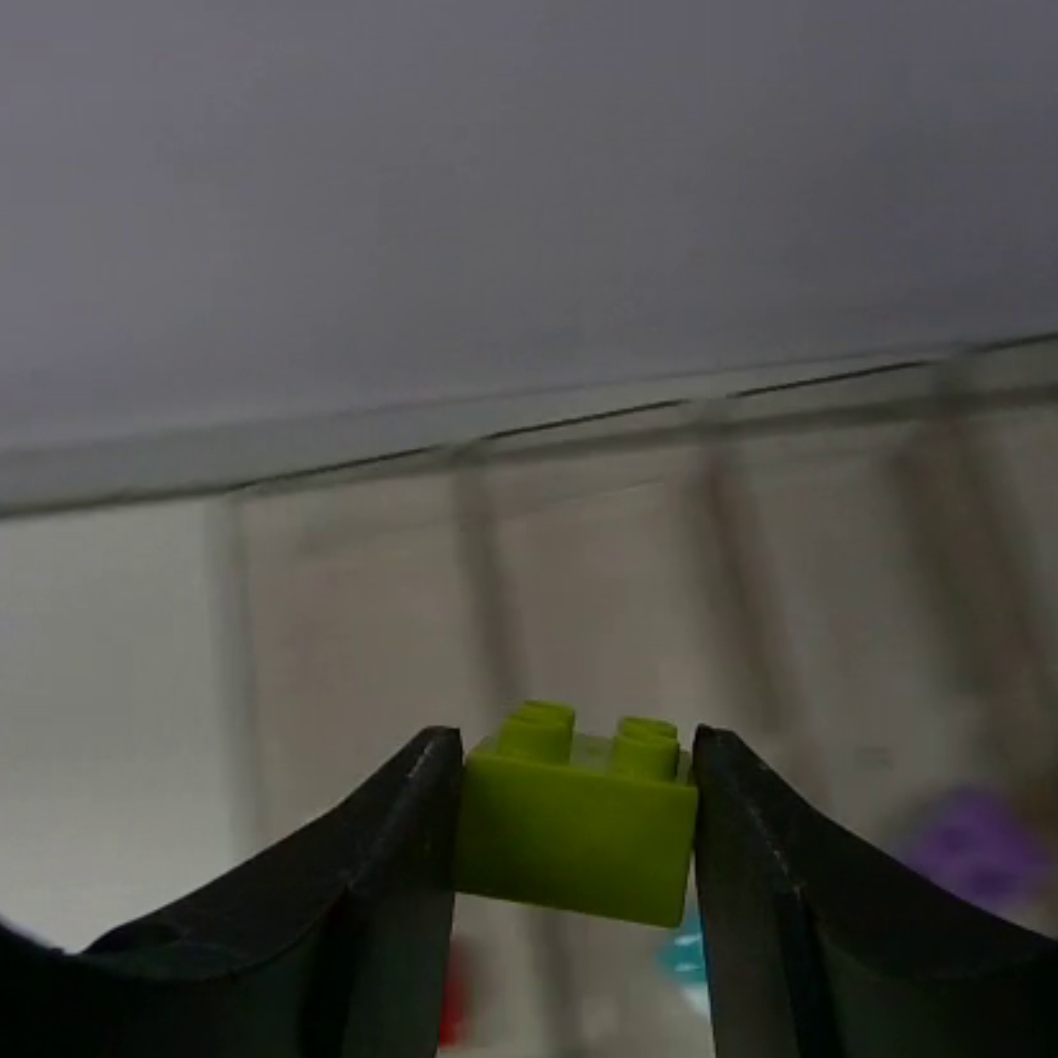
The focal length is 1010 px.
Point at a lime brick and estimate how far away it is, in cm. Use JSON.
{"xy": [583, 824], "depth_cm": 13.0}
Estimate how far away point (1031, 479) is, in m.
0.37
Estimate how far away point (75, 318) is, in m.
0.32
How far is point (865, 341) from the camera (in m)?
0.39
